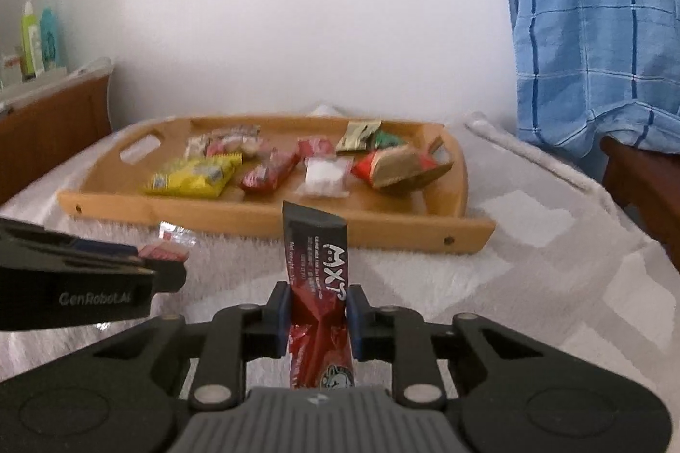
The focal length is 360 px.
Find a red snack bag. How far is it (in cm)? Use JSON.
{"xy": [311, 145], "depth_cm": 38.8}
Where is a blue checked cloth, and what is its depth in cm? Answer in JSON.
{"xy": [603, 48], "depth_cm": 39.4}
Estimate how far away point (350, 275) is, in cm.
23.1
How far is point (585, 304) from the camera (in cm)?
19.0
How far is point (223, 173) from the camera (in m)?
0.314
